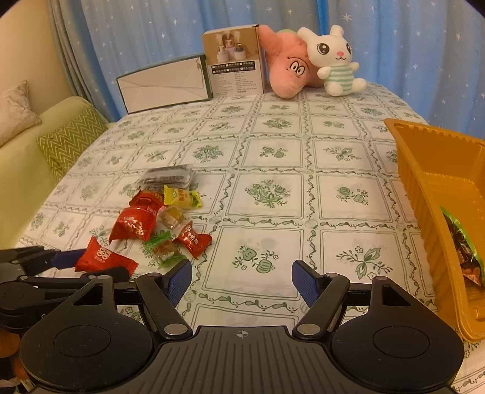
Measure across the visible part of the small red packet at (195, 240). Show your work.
Real size ~ 3.1 cm
Endpoints: (182, 228), (205, 249)
Apparent size = sqrt((205 - 182)**2 + (249 - 228)**2) = 31 px
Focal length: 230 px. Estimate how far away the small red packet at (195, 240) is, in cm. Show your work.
Depth = focal length * real size / apparent size = 230 * 3.1 / 31 = 23.0 cm
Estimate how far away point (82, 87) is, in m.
1.058
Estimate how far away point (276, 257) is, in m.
0.201
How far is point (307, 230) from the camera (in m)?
0.216
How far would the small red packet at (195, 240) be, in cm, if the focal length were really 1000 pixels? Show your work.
Depth = focal length * real size / apparent size = 1000 * 3.1 / 31 = 100.0 cm
